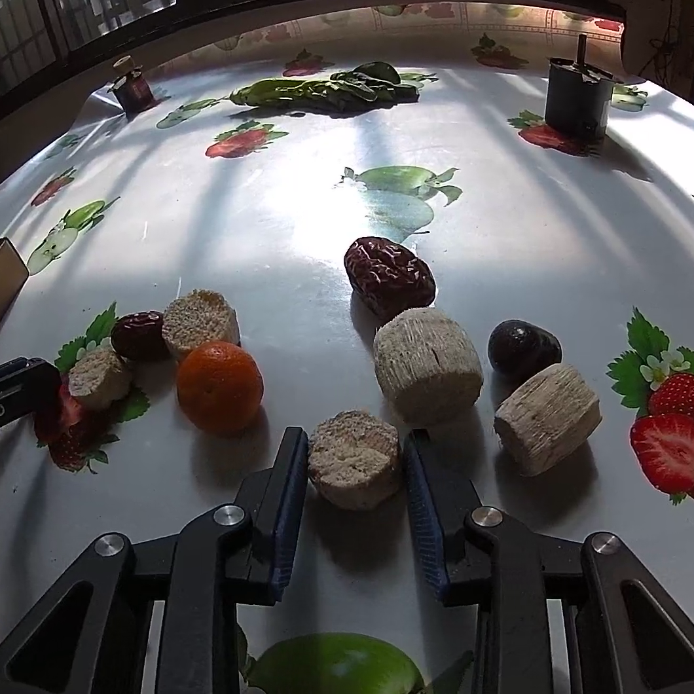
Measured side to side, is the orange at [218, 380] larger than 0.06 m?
no
